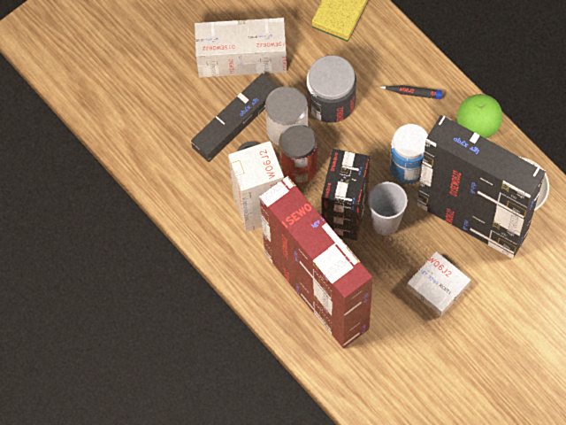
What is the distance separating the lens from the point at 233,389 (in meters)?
4.161

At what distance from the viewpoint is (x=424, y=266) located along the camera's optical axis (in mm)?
3257

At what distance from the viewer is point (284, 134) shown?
10.666ft

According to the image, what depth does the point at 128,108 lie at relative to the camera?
340.8 centimetres

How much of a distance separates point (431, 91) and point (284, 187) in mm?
464

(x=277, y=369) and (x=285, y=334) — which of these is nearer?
(x=285, y=334)

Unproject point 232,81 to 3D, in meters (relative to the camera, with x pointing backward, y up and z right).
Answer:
(-3.424, 0.239, -0.092)

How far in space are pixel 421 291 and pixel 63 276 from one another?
1260 millimetres

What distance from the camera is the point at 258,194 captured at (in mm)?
3174

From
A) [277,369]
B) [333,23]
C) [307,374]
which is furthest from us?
[277,369]

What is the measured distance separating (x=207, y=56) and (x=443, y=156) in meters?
0.518

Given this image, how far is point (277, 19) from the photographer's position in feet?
11.043

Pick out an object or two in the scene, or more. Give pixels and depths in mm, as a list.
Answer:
- marker [415, 91]: 3390 mm

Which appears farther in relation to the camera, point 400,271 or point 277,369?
point 277,369

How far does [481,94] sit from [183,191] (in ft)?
1.825

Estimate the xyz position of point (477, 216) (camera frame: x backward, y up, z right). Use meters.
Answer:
(-3.212, -0.007, 0.331)

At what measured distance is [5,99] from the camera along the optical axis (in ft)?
14.518

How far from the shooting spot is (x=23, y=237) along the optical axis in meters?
4.300
